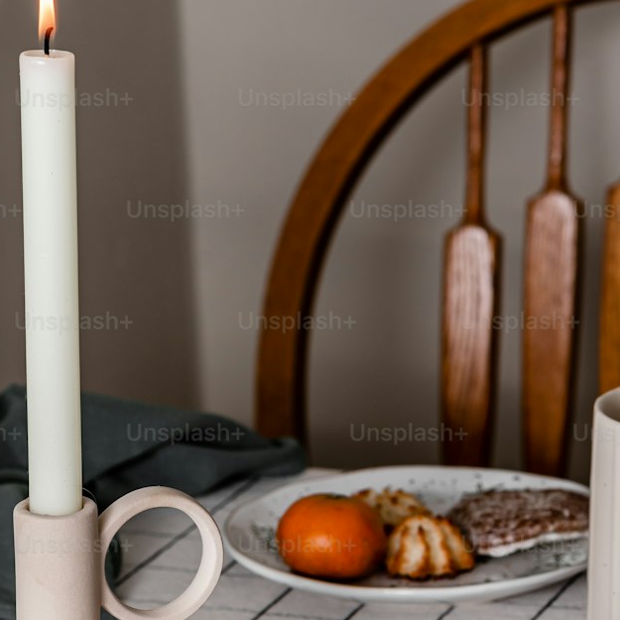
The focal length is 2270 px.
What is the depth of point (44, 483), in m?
0.890
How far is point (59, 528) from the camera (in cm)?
88.6
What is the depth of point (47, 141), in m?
0.859
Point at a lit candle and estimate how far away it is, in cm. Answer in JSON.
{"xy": [52, 266], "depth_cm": 87.1}
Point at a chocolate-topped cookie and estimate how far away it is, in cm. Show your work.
Position in the image: (519, 518)
Edges: (452, 521), (587, 511)
Apparent span = sqrt((587 - 452)^2 + (521 - 511)^2) = 135 px
True span: about 7.0 cm
Depth = focal length * true span / apparent span = 2270 * 7.0 / 135 = 117.7 cm
